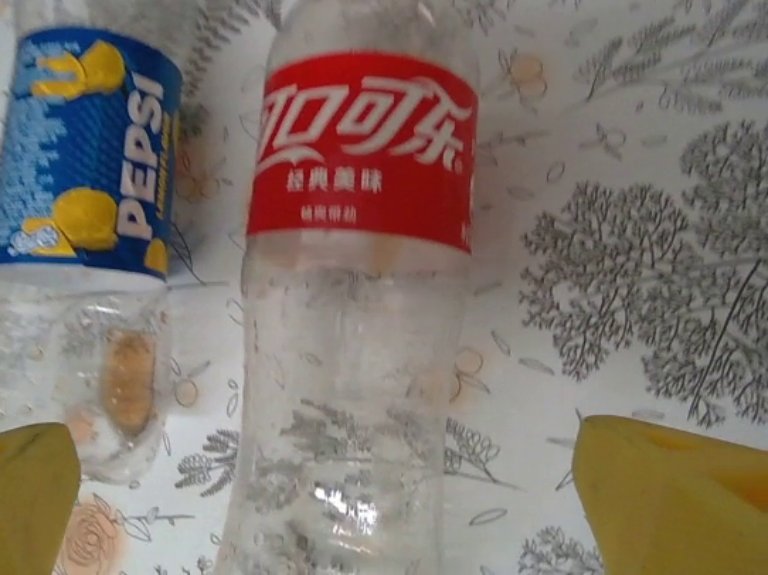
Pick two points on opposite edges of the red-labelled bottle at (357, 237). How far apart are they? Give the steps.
Physical size ≈ 5.6 cm
Edges: (248, 228), (469, 248)
Size in pixels = √((469 − 248)² + (248 − 228)²) = 222 px
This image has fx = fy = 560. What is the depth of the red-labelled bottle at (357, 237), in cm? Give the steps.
Depth = focal length × physical size / size in pixels = 560 × 5.6 / 222 = 14.1 cm
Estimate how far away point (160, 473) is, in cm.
19.3
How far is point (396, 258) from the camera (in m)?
0.13
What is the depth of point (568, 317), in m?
0.16
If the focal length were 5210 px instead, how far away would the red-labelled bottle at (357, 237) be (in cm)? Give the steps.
Depth = focal length × physical size / size in pixels = 5210 × 5.6 / 222 = 131.4 cm
